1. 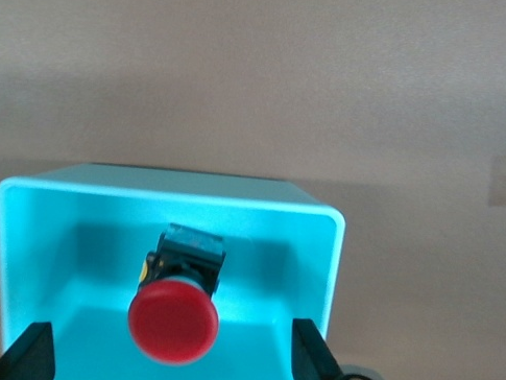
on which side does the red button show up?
left
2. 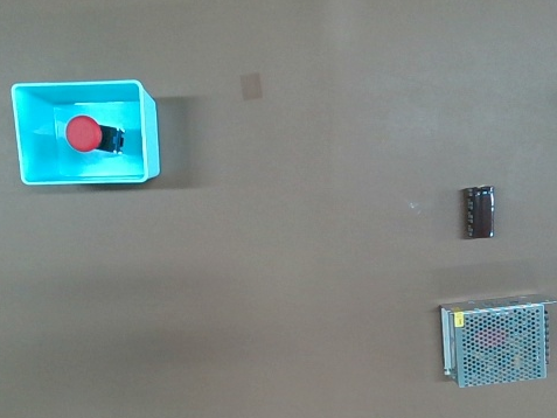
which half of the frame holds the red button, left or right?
left
